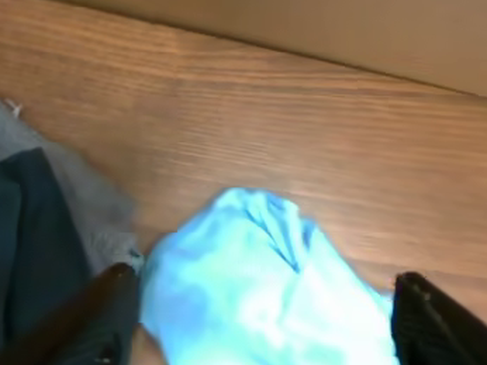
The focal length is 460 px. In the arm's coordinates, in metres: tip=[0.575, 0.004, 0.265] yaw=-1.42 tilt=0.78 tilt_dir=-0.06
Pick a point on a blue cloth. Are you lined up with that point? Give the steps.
Blue cloth: at (262, 309)
Where the gripper would land, going straight down: (195, 275)
Gap right in the image ≈ 0.051 m
Gap up in the image ≈ -0.023 m
Image right, in the arm's axes = (cos(yaw), sin(yaw)) = (cos(-1.42), sin(-1.42)) = (0.150, -0.989)
Image up, in the arm's axes = (-sin(yaw), cos(yaw)) = (0.989, 0.150)
Move = gap right × image right + gap up × image up = 0.051 × (0.150, -0.989) + (-0.023) × (0.989, 0.150) = (-0.015, -0.054) m
New position = tip + move = (0.575, 0.004) + (-0.015, -0.054) = (0.560, -0.050) m
Distance to move = √((-0.015)² + (-0.054)²) = 0.056 m
Lined up (within 0.02 m)? 0.056 ≥ 0.02, so no
